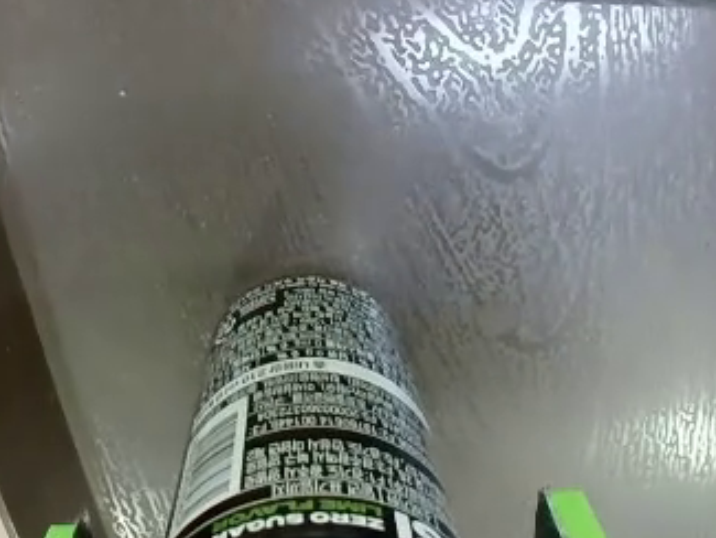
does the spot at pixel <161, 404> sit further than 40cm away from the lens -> No.
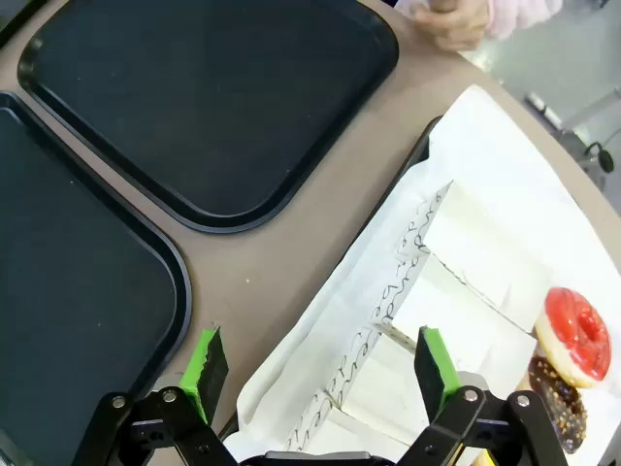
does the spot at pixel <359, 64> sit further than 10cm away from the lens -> Yes.
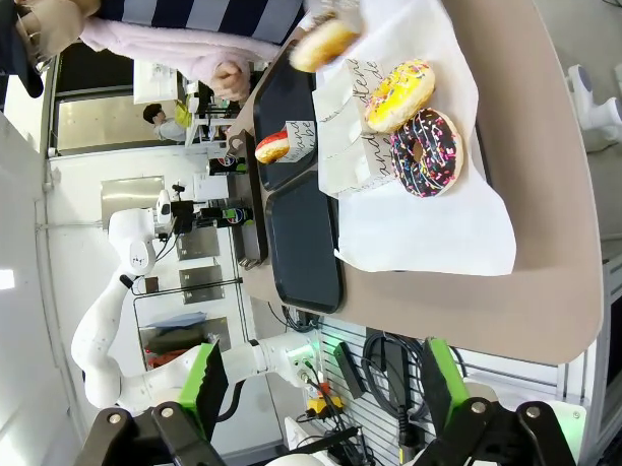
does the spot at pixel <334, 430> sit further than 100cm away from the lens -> No.
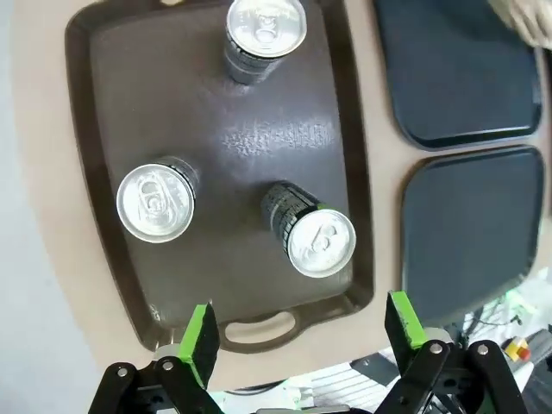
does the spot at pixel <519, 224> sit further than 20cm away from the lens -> Yes.
